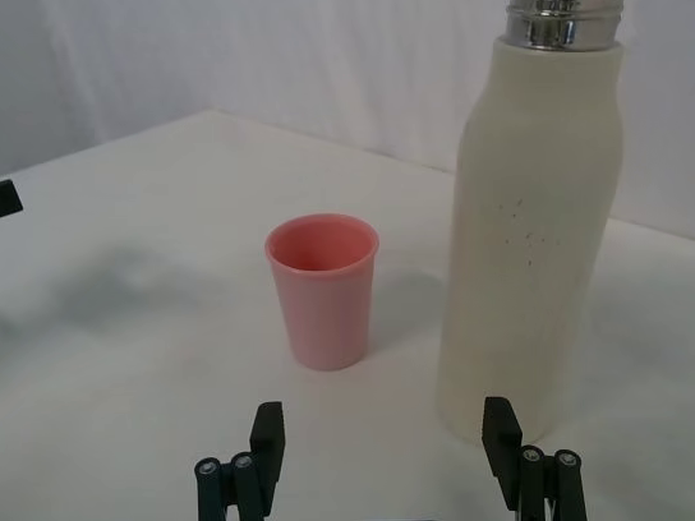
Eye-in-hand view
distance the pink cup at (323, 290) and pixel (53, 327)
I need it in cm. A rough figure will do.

Roughly 23 cm in a straight line.

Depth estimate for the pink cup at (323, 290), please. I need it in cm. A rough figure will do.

28 cm from the camera.

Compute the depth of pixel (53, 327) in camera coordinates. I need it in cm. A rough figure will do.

I'd estimate 37 cm.

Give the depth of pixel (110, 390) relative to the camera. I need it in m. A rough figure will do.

Somewhere near 0.32 m.

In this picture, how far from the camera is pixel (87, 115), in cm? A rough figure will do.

Approximately 107 cm.

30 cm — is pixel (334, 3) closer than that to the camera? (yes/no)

no

